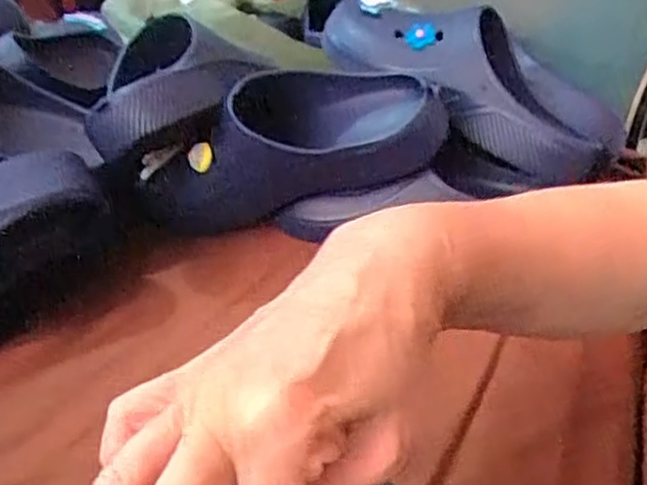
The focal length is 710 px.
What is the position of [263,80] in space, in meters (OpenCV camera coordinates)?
(-0.049, -0.133, 0.583)

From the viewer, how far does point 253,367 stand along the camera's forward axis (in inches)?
8.23

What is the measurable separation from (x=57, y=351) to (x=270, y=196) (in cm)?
22.0

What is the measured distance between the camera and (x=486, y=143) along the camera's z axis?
598 millimetres

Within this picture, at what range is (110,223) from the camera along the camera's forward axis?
1.777 ft

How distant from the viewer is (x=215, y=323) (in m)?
0.51

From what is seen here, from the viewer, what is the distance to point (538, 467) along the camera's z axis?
38.1cm

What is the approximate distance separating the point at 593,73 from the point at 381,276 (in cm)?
72.0

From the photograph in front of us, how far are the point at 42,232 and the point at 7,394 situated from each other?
133 mm

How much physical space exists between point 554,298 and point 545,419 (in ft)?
0.46

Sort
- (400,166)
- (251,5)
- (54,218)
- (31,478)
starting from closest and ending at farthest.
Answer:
(31,478), (54,218), (400,166), (251,5)

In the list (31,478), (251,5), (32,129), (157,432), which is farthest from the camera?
(251,5)

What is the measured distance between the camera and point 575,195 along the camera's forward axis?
1.111 ft

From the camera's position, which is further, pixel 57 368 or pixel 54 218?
pixel 54 218

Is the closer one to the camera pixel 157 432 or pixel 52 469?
pixel 157 432

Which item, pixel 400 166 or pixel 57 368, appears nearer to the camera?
pixel 57 368

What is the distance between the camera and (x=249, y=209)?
62.1 cm

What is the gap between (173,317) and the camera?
519 millimetres

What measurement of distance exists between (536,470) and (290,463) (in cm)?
22.9

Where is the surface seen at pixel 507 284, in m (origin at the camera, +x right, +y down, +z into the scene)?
(0.071, 0.016, 0.277)

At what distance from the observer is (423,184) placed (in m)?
0.59

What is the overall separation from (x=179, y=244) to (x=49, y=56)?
0.919 feet

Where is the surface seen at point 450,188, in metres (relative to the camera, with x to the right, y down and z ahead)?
(0.108, -0.046, 0.604)
